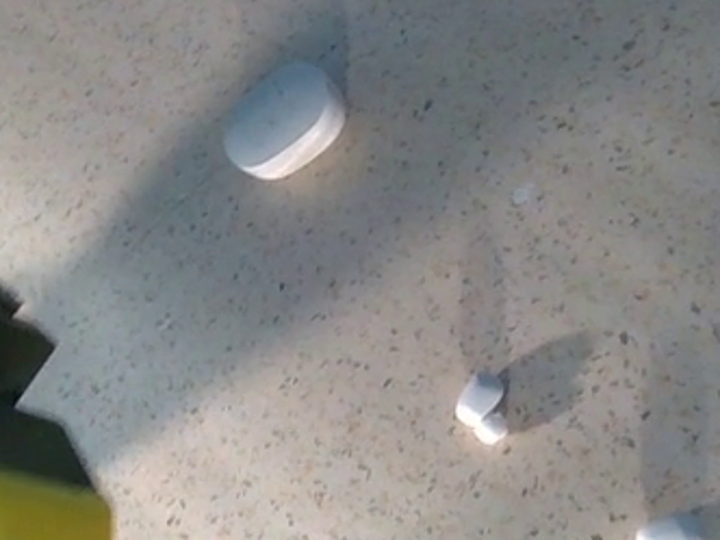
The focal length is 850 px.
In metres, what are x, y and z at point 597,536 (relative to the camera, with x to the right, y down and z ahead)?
(0.086, 0.097, 0.310)

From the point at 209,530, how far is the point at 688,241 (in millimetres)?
239

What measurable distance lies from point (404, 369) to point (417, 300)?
30mm

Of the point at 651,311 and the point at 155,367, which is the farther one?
the point at 155,367

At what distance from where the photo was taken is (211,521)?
15.17 inches

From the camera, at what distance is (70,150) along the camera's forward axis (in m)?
0.49

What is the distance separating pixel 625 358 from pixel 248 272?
7.08 inches

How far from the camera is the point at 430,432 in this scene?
34.9 centimetres

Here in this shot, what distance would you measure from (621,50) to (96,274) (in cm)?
28.4

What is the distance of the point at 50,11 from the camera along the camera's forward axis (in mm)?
535

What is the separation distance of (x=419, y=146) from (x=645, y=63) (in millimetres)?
96

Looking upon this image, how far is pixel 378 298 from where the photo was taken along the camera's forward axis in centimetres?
37.6

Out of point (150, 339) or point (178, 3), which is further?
point (178, 3)

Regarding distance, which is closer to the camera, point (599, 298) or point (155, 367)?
point (599, 298)

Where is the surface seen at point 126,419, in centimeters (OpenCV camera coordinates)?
(-12.0, 7.7, 42.3)

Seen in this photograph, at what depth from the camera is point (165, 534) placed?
1.296 ft

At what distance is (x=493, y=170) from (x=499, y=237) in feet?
0.10

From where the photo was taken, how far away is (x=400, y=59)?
403 mm

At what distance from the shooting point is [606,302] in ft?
1.09

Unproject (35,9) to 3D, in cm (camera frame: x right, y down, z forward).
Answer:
(-20.9, -16.8, 54.3)

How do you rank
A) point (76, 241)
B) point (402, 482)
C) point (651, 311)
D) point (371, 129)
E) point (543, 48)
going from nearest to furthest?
point (651, 311)
point (402, 482)
point (543, 48)
point (371, 129)
point (76, 241)

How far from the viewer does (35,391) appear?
46.0 cm

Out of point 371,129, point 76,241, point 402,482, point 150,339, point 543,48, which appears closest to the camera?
point 402,482
